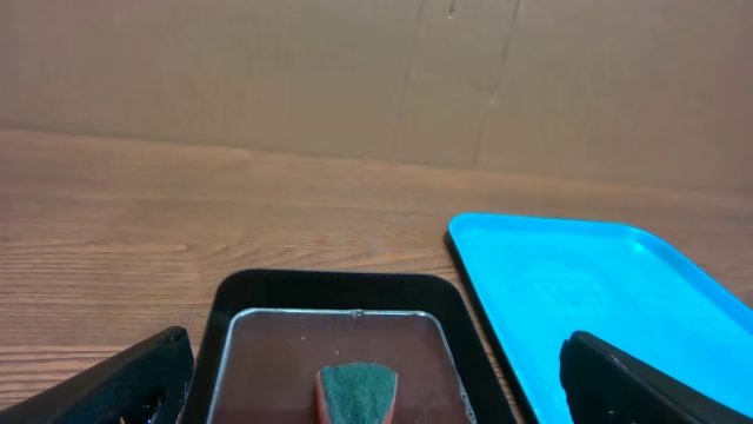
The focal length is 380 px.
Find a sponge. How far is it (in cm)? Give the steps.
Pixel: (357, 386)
Edge pixels: (315, 393), (394, 393)
Span in pixels = 394 − 315 = 79 px
Real span ≈ 5.0 cm
Distance from the camera = focal length × real span ÷ span in pixels = 380 × 5.0 ÷ 79 = 24.1 cm
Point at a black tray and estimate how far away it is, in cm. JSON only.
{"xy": [267, 289], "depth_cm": 30.5}
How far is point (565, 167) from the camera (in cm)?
69.9
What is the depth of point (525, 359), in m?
0.314
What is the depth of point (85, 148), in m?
0.509
